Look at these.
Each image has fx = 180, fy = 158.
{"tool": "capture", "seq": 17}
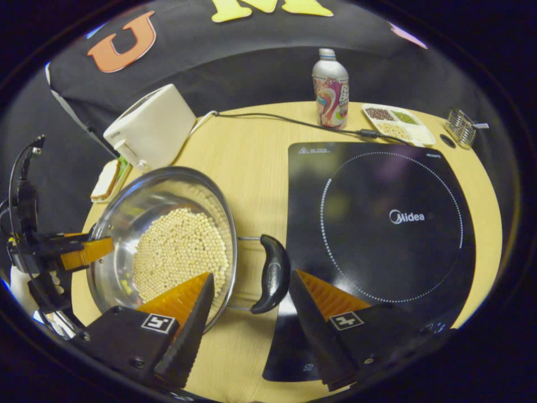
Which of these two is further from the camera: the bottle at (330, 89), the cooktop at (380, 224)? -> The bottle.
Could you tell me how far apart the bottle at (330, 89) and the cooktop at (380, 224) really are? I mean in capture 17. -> About 26.8 cm.
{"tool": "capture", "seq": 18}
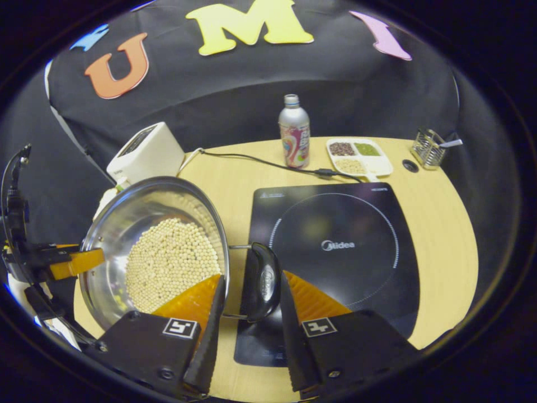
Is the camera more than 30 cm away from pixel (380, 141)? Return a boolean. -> True
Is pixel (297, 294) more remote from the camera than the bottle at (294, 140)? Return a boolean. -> False
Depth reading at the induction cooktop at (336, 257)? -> About 24.4 cm.
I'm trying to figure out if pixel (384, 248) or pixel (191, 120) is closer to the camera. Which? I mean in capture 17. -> Pixel (384, 248).
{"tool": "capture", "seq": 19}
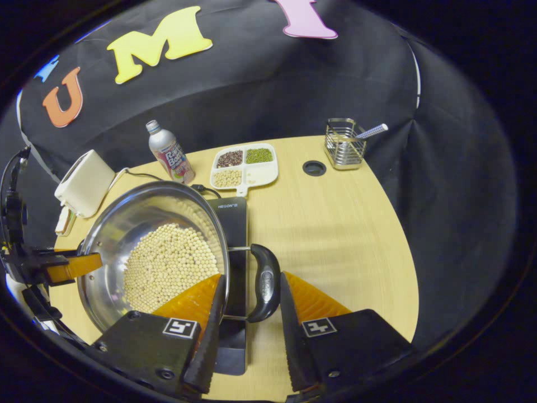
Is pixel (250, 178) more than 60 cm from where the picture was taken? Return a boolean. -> False
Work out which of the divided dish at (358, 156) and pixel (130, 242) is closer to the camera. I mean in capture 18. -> Pixel (130, 242).
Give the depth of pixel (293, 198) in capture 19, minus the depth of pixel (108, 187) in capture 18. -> -29.2 cm.
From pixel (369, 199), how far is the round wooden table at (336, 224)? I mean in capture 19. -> About 10.5 cm.
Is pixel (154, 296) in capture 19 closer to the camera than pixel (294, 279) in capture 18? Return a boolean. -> False
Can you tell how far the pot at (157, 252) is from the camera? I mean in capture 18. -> About 22.6 cm.
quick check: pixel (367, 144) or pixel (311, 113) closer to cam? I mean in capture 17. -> Pixel (367, 144).
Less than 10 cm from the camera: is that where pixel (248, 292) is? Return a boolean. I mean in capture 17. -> False
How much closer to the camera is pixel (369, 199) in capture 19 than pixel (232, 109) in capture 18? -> 19.2 cm.
